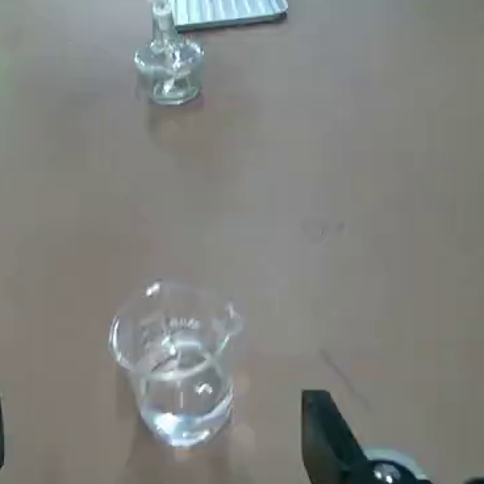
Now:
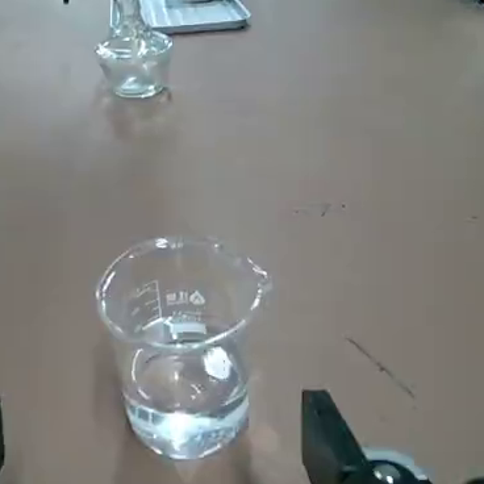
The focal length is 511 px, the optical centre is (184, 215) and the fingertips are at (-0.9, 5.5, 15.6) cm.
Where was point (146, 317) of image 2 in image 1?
[156, 335]
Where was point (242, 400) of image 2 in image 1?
[225, 404]
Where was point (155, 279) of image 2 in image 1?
[160, 310]
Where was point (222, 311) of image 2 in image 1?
[210, 338]
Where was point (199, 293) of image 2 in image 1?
[195, 321]
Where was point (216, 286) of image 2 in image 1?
[206, 319]
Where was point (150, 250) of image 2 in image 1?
[142, 298]
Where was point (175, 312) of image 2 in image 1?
[177, 333]
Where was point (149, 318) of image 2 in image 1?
[156, 339]
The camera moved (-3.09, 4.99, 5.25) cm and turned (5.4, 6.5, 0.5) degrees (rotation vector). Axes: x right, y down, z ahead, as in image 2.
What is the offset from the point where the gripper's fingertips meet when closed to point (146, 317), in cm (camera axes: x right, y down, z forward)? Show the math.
In image 1: (156, 335)
Lens distortion: small
Corrected for the turn = (156, 335) rotated by (-5.4, -6.5, -0.5) degrees = (97, 390)
Parallax in y = 390 - 317 = 73 px
Pixels from centre = 390 - 215 = 175 px
Depth = (focal length * move down - pixels from centre * move ahead) / parallax = (511 * 4.99 - 175 * 5.25) / 73 = (2549.89 - 918.75) / 73 = 1631.14 / 73 = 22.3 cm
Right of the camera = (x - centre x) * depth / focal length = (146 - 184) * 22.3 / 511 = -1.7 cm
Down from the camera = (y - centre y) * depth / focal length = (317 - 215) * 22.3 / 511 = 4.5 cm
From the fingertips = (right, down, depth) - fingertips = (-1.7, 4.5, 22.3) - (-0.9, 5.5, 15.6) = (-0.8, -1.0, 6.7) cm
Would the fingertips close on that exact spot? no
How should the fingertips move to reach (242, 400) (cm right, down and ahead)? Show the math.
In image 1: (225, 404)
Lens distortion: small
Corrected for the turn = (225, 404) rotated by (-5.4, -6.5, -0.5) degrees = (169, 460)
Parallax in x = 169 - 242 = -73 px
Pixels from centre = 169 - 184 = -15 px
Depth = (focal length * move right - pixels from centre * move ahead) / parallax = (511 * (-3.09) - (-15) * 5.25) / (-73) = (-1578.99 - (-78.75)) / (-73) = -1500.24 / (-73) = 20.6 cm
Right of the camera = (x - centre x) * depth / focal length = (242 - 184) * 20.6 / 511 = 2.3 cm
Down from the camera = (y - centre y) * depth / focal length = (400 - 215) * 20.6 / 511 = 7.5 cm
From the fingertips = (right, down, depth) - fingertips = (2.3, 7.5, 20.6) - (-0.9, 5.5, 15.6) = (3.2, 2.0, 5.0) cm
Would the fingertips close on that exact spot? no
